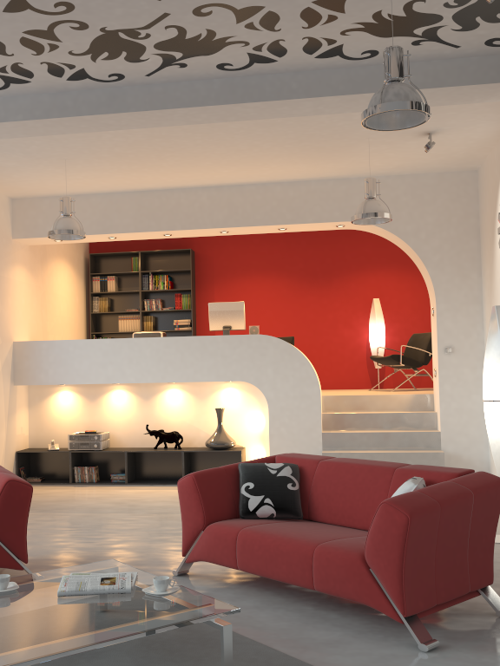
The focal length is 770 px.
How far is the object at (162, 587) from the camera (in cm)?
361.0
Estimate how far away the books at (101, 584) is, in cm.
373.1
